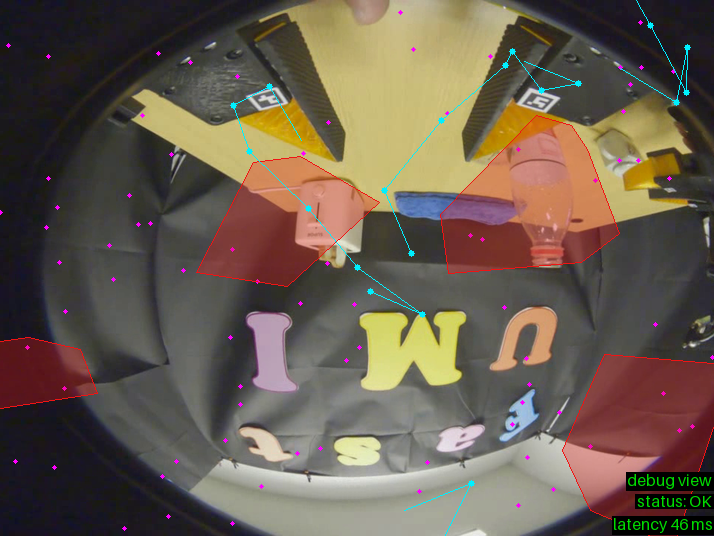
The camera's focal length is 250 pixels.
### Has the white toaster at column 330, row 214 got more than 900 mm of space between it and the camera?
Nope.

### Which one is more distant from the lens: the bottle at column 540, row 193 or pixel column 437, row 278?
pixel column 437, row 278

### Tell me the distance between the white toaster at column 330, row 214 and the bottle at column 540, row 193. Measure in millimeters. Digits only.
398

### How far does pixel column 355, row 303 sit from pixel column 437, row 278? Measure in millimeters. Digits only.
266

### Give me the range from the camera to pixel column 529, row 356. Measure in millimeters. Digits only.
754

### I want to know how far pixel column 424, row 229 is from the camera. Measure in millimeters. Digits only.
732

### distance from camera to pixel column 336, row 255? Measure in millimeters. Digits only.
567

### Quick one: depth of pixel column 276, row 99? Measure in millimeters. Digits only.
67

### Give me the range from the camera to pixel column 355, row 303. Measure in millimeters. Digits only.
715

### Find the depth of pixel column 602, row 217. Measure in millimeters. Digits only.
471

